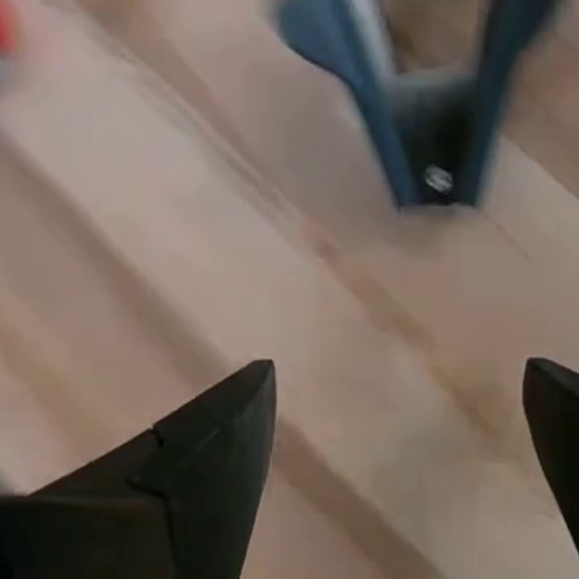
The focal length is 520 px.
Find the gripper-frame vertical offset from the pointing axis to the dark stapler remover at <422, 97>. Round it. Up 2 inches.
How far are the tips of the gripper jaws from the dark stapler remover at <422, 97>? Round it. 2 inches.
